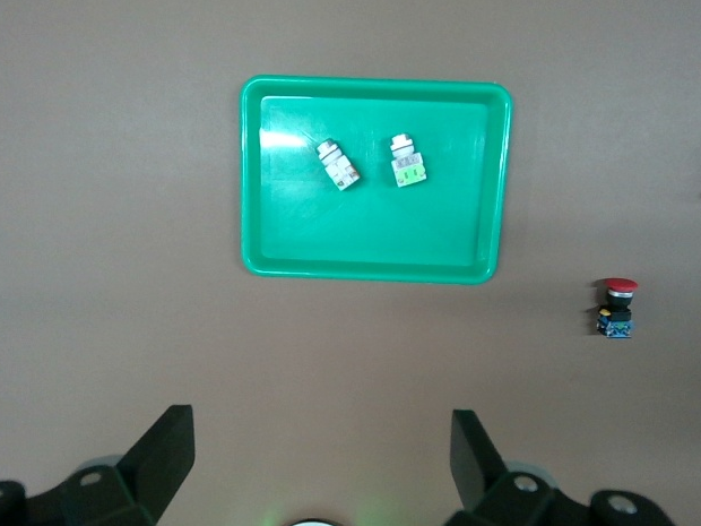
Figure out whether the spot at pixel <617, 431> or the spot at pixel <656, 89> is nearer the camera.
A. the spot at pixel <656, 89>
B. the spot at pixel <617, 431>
A

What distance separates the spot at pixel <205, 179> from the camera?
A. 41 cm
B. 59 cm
B

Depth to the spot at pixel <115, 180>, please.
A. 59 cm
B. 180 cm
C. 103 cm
A

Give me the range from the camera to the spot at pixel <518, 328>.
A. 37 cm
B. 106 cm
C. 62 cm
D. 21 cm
C

